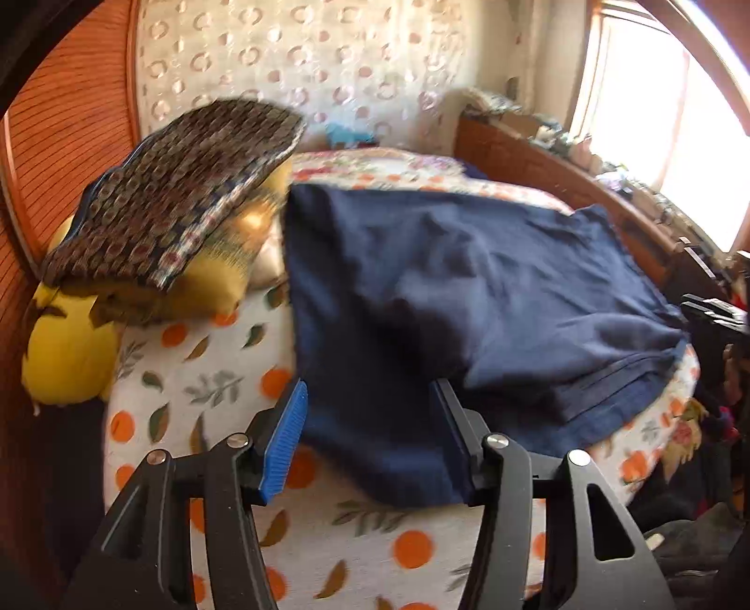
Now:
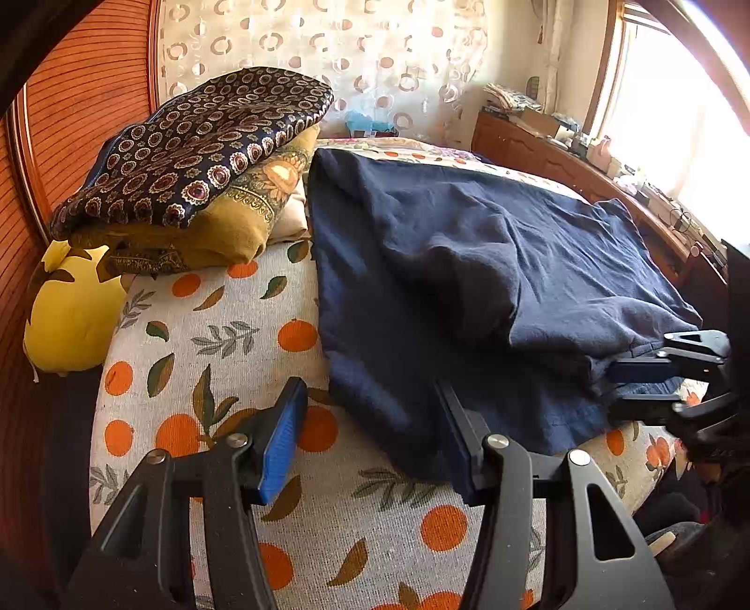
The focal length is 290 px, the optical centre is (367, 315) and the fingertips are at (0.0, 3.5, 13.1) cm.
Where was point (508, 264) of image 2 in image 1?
[475, 301]
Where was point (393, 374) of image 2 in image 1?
[366, 417]
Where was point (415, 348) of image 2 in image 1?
[383, 393]
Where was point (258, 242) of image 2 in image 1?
[236, 296]
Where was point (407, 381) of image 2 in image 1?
[376, 425]
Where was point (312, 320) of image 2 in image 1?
[291, 367]
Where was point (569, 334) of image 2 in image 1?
[532, 370]
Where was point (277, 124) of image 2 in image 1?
[247, 169]
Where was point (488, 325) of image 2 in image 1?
[448, 371]
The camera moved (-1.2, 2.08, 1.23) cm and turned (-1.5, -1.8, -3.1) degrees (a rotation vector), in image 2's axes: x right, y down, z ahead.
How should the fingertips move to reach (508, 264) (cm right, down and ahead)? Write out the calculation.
In image 1: (475, 301)
Lens distortion: too large to triangulate
Estimated depth ≈ 13.0 cm
Right of the camera ≈ 7.0 cm
Down from the camera ≈ -2.5 cm
Offset = (right, down, depth) - fingertips = (7.0, -2.5, 13.0) - (0.0, 3.5, 13.1) = (7.0, -6.0, -0.1) cm
Between the fingers? no
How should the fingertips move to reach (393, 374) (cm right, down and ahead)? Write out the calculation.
In image 1: (366, 417)
Lens distortion: too large to triangulate
Estimated depth ≈ 12.9 cm
Right of the camera = (x - centre x) * depth / focal length = (393 - 367) * 12.9 / 290 = 1.2 cm
Down from the camera = (y - centre y) * depth / focal length = (374 - 315) * 12.9 / 290 = 2.6 cm
Offset = (right, down, depth) - fingertips = (1.2, 2.6, 12.9) - (0.0, 3.5, 13.1) = (1.2, -0.9, -0.2) cm
Between the fingers? yes
